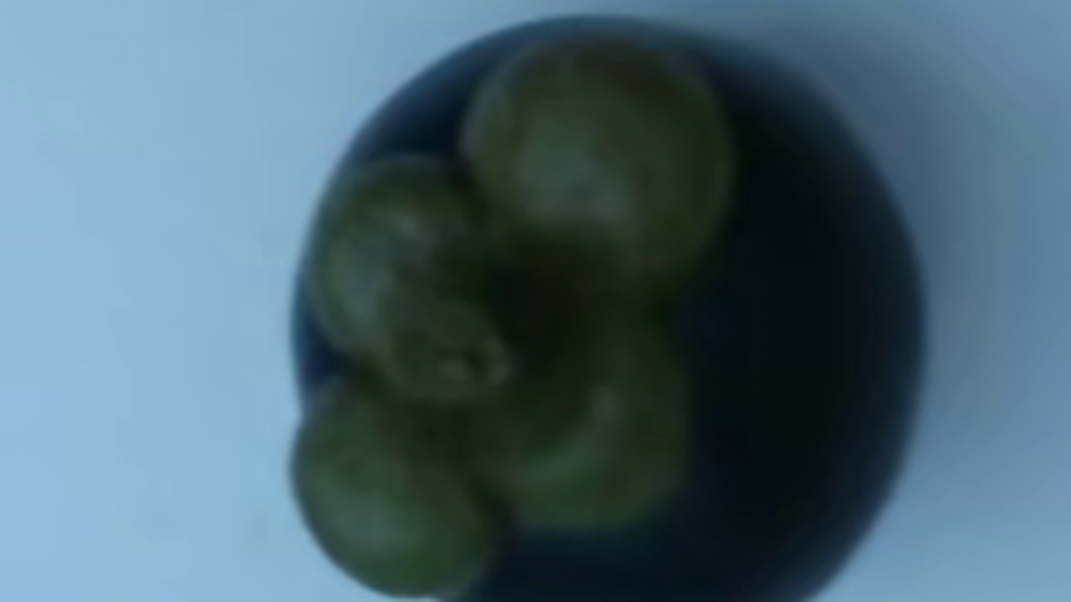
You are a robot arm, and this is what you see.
What's the grasp width for the green fruit seen at (397, 509)? (in inches)
Answer: 0.8
